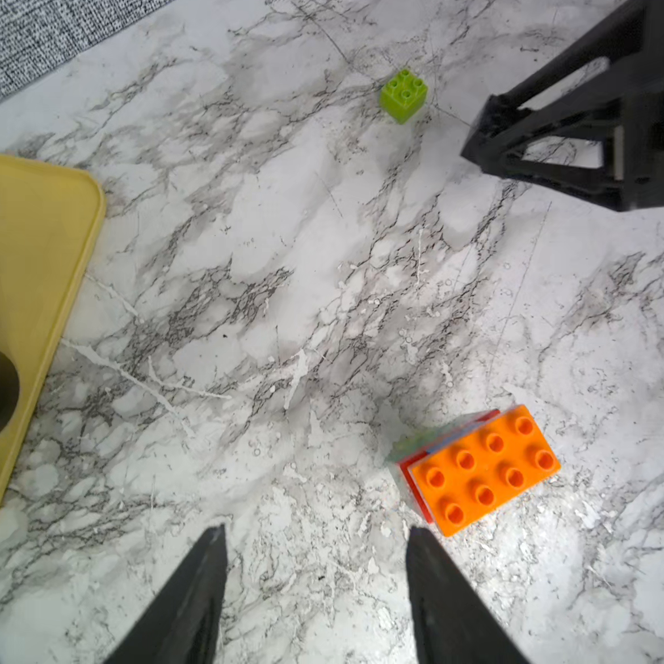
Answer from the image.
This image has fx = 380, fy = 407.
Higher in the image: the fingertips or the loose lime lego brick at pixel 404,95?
The loose lime lego brick at pixel 404,95.
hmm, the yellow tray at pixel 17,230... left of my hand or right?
Left.
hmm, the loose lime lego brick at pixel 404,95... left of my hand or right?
Right.
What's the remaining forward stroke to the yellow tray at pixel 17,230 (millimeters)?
269 mm.
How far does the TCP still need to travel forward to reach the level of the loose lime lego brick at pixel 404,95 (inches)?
12.9 in.
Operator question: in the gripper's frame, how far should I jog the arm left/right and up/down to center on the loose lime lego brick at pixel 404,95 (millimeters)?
Right: 85 mm, up: 109 mm.
